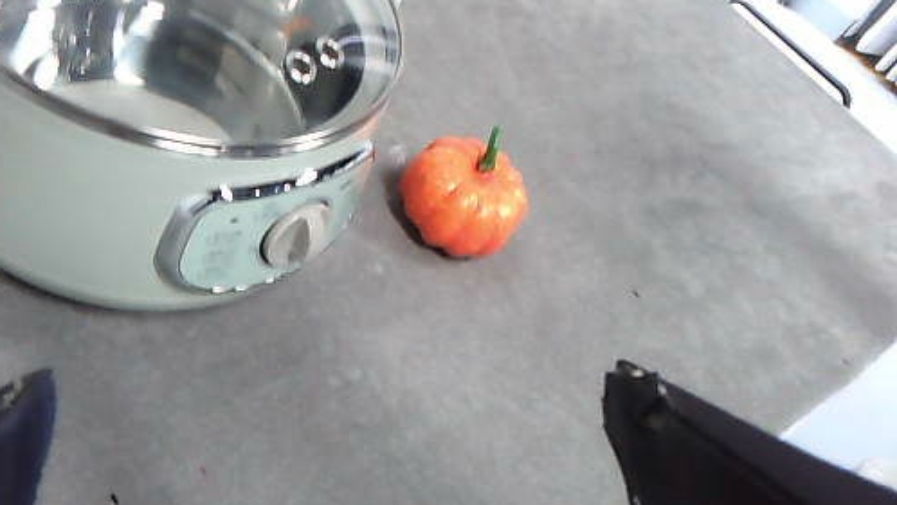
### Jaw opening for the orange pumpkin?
7.9 centimeters.

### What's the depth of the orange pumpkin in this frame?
52.3 centimeters.

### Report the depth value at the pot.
53.2 centimeters.

